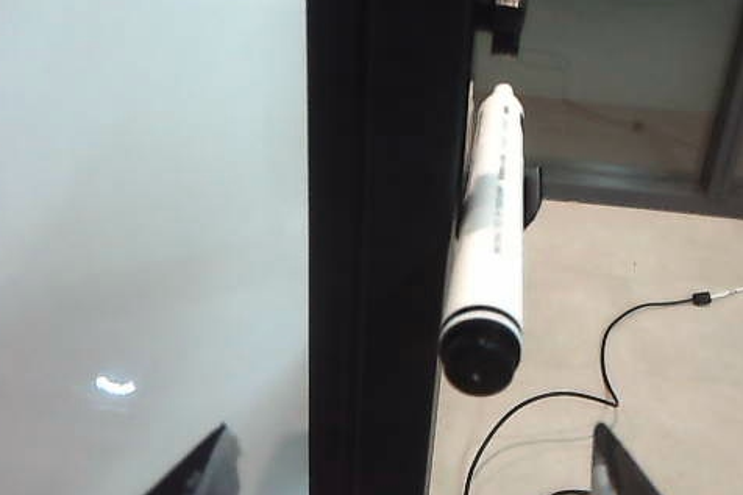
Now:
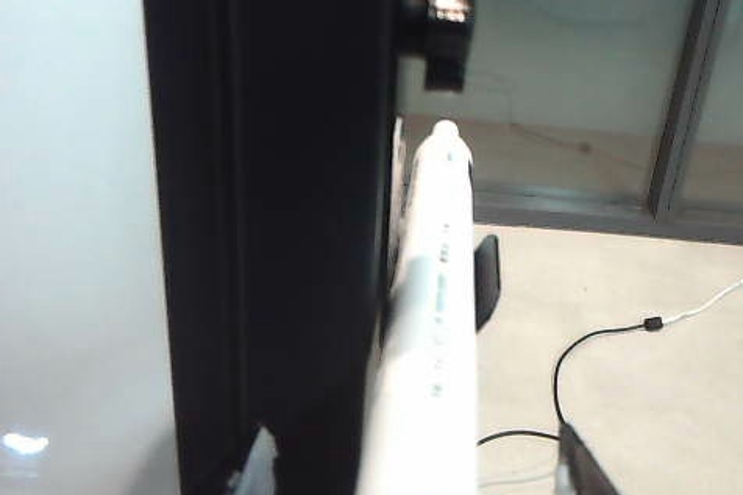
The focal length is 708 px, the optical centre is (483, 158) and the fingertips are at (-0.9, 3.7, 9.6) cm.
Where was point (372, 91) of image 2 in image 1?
[456, 52]
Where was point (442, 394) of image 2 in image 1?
[500, 252]
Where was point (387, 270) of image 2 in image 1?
[462, 183]
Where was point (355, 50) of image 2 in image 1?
[447, 24]
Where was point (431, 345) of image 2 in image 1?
[492, 227]
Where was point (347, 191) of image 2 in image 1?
[437, 121]
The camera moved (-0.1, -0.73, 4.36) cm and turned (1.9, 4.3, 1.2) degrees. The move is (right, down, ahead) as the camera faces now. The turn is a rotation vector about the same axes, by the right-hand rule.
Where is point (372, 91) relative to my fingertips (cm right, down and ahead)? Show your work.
Match in image 1: (456, 52)
Lens distortion: small
With the camera's turn undone = (456, 52) rotated by (-1.9, -4.3, -1.2) degrees = (401, 77)
Parallax in x = 401 - 372 = 29 px
Pixels from centre = 401 - 483 = -82 px
Depth = (focal length × move right - pixels from centre × move ahead) / parallax = (708 × (-0.1) - (-82) × 4.36) / 29 = (-70.8 - (-357.52)) / 29 = 286.72 / 29 = 9.9 cm
Right of the camera = (x - centre x) × depth / focal length = (372 - 483) × 9.9 / 708 = -1.6 cm
Down from the camera = (y - centre y) × depth / focal length = (91 - 158) × 9.9 / 708 = -0.9 cm
Offset = (right, down, depth) - fingertips = (-1.6, -0.9, 9.9) - (-0.9, 3.7, 9.6) = (-0.7, -4.6, 0.3) cm
Between the fingers? no
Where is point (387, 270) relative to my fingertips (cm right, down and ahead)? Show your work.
Match in image 1: (462, 183)
Lens distortion: small
With the camera's turn undone = (462, 183) rotated by (-1.9, -4.3, -1.2) degrees = (409, 208)
Parallax in y = 208 - 270 = -62 px
Pixels from centre = 208 - 158 = 50 px
Depth = (focal length × move down - pixels from centre × move ahead) / parallax = (708 × (-0.73) - 50 × 4.36) / (-62) = (-516.84 - 218) / (-62) = -734.84 / (-62) = 11.9 cm
Right of the camera = (x - centre x) × depth / focal length = (387 - 483) × 11.9 / 708 = -1.6 cm
Down from the camera = (y - centre y) × depth / focal length = (270 - 158) × 11.9 / 708 = 1.9 cm
Offset = (right, down, depth) - fingertips = (-1.6, 1.9, 11.9) - (-0.9, 3.7, 9.6) = (-0.7, -1.8, 2.3) cm
Between the fingers? no
